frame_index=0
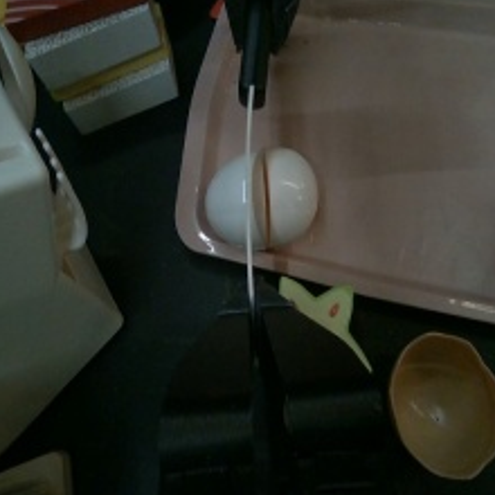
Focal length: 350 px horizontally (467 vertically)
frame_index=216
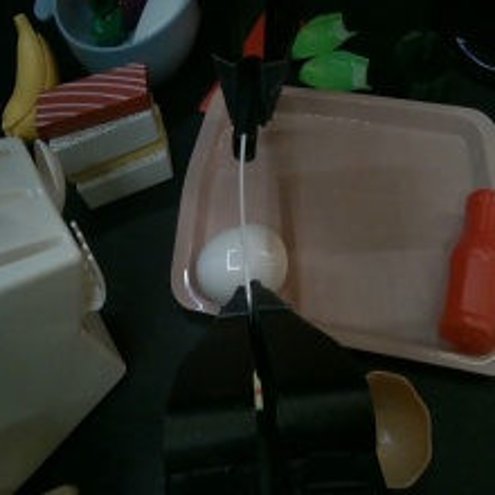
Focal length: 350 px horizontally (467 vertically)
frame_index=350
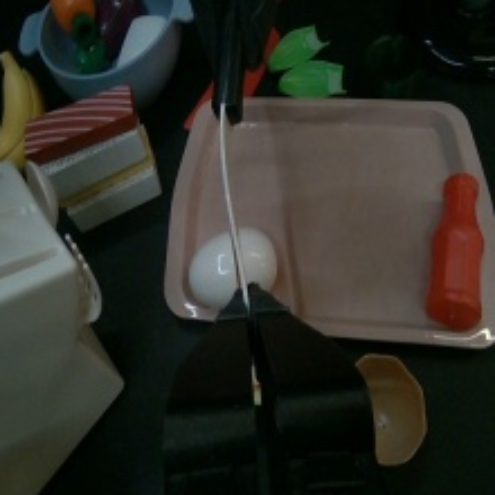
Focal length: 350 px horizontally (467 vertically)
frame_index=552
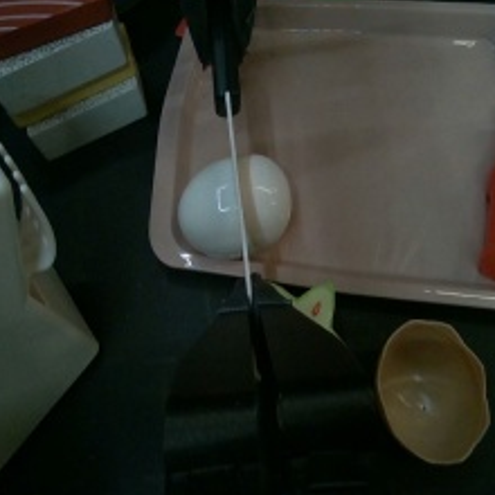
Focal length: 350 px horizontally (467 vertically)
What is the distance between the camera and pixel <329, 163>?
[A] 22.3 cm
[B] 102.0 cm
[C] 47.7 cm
[A]
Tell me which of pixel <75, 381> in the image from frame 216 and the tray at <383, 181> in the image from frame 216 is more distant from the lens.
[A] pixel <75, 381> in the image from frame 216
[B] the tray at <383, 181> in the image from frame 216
[B]
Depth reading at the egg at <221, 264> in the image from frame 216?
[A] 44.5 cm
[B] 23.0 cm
[B]
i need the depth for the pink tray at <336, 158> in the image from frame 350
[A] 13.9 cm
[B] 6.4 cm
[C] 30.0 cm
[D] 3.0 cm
[C]
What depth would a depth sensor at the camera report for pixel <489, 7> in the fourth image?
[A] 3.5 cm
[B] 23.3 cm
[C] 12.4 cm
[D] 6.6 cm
[B]
